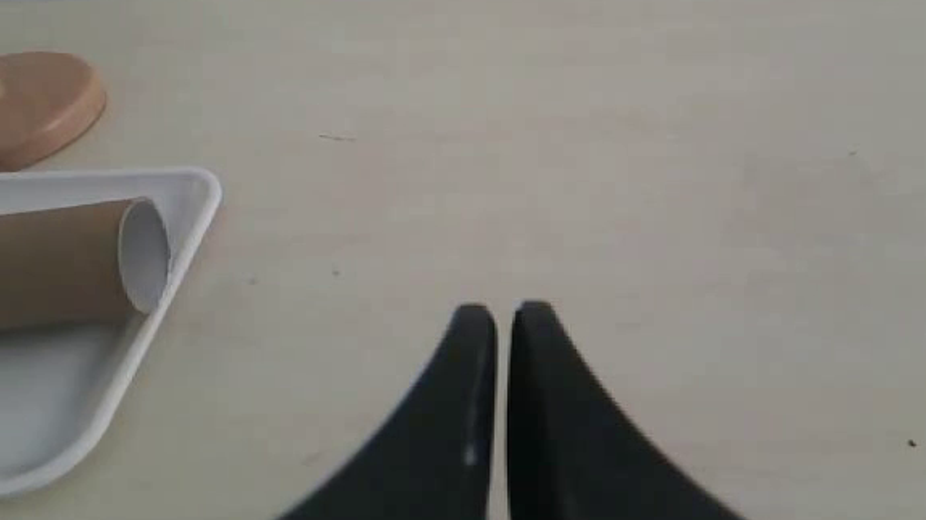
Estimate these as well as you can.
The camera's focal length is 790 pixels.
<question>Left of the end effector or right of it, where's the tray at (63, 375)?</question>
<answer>Left.</answer>
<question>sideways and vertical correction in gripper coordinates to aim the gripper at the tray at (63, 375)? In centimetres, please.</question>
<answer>18.3 centimetres left, then 13.2 centimetres down.</answer>
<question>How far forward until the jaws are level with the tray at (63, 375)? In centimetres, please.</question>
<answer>18.0 centimetres.</answer>
